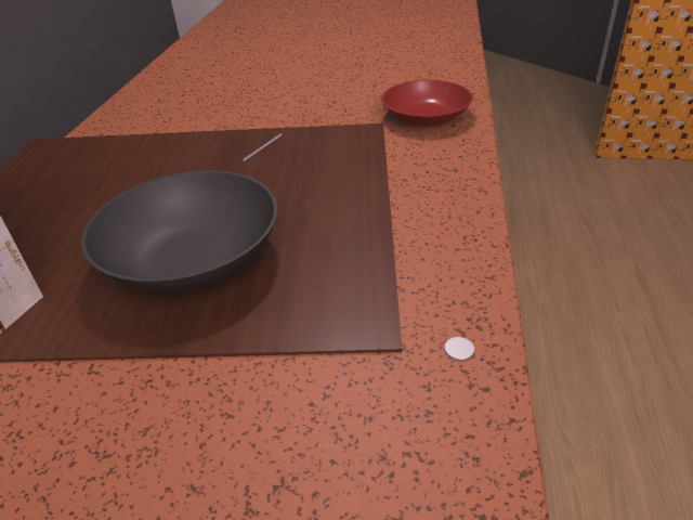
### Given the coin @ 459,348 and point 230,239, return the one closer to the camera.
coin @ 459,348

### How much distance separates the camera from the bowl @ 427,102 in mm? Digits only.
706

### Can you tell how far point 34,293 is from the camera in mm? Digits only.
444

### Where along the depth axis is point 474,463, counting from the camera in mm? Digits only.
322

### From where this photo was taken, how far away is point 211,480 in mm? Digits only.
322

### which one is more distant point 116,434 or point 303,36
point 303,36

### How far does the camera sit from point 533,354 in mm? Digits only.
1566

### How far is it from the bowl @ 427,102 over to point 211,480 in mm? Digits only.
534

